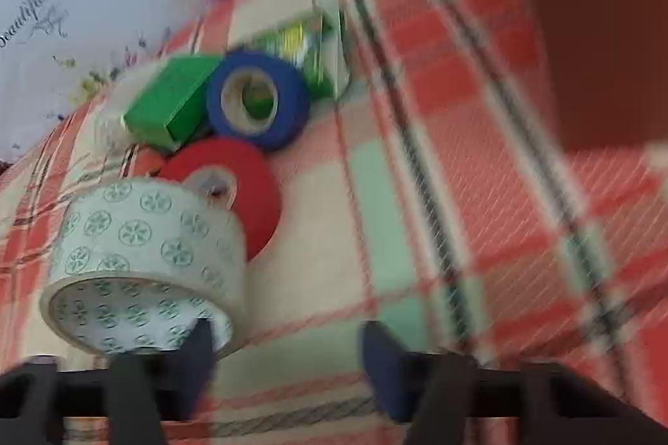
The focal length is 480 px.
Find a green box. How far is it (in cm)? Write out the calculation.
Pixel: (164, 101)
Edge pixels: (144, 143), (216, 54)
Apparent size = sqrt((216 - 144)^2 + (143 - 54)^2) = 114 px
Actual size ≈ 7.4 cm
Depth = focal length * actual size / apparent size = 480 * 7.4 / 114 = 31.2 cm
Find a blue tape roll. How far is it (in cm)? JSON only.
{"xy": [261, 101], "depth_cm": 25.7}
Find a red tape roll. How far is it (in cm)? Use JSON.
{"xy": [245, 181], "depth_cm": 23.4}
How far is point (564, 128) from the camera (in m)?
0.15
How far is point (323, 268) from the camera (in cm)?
20.1
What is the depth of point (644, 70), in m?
0.12
